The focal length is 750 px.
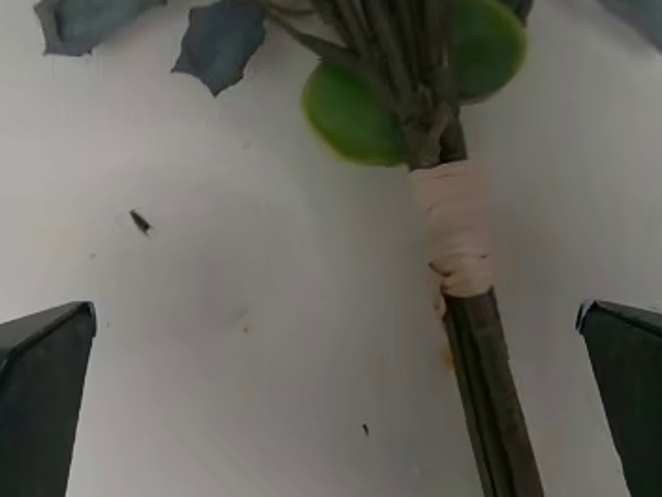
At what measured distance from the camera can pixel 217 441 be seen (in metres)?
0.15

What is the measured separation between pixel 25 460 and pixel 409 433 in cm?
9.7

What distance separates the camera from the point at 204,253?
16.1 centimetres

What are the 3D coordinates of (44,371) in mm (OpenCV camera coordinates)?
(-33, 14, 81)

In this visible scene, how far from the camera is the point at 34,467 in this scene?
76mm

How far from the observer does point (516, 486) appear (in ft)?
0.46

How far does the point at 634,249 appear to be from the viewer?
0.17m

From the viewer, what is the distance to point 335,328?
161mm

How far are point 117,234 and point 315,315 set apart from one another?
0.153 ft

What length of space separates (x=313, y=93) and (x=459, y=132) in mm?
32

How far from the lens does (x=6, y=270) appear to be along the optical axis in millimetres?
155

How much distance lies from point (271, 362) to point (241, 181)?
0.04 meters

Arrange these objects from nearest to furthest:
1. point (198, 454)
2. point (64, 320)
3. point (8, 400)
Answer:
point (8, 400), point (64, 320), point (198, 454)

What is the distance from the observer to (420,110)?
152 mm

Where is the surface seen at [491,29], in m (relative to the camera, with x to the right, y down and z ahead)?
(0.034, -0.047, 0.163)

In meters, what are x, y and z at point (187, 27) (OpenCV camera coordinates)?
(-0.032, -0.048, 0.161)

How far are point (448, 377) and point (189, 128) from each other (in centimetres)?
7.9

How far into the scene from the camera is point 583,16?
185 mm

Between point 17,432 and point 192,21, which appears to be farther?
point 192,21

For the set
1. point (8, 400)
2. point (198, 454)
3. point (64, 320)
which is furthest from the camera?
point (198, 454)

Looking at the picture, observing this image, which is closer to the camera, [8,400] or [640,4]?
[8,400]

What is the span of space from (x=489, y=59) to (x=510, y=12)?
0.01 meters

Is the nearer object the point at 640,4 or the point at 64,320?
the point at 64,320
